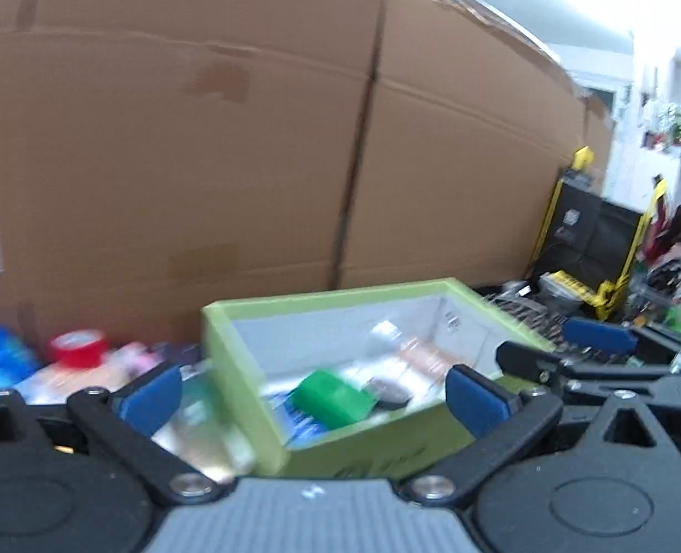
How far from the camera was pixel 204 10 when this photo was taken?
0.907 feet

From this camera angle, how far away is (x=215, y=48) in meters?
0.30

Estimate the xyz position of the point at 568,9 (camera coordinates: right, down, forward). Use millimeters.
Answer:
(1190, -1333, 1539)

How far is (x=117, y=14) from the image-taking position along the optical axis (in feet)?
0.77

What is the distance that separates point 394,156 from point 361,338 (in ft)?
0.71

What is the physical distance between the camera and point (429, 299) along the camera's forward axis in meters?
0.47

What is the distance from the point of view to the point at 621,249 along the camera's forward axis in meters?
0.65

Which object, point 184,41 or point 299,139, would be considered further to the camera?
point 299,139

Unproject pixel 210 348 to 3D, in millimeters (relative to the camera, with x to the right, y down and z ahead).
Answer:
(-105, 59, 322)

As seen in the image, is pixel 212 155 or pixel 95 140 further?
pixel 212 155

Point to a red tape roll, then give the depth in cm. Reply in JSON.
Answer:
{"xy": [77, 346], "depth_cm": 28.1}

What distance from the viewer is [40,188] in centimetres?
25.4

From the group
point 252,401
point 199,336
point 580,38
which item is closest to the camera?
point 252,401

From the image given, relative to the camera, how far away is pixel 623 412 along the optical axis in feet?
0.27

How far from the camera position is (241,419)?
269mm

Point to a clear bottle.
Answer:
(394,344)

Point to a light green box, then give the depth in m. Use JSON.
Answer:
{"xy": [250, 327], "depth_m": 0.357}

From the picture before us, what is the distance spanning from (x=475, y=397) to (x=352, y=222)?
37.6 cm

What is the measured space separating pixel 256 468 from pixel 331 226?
0.931ft

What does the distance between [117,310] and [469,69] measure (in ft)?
1.70

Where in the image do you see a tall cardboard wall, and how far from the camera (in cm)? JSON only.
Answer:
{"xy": [144, 127], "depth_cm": 29.1}
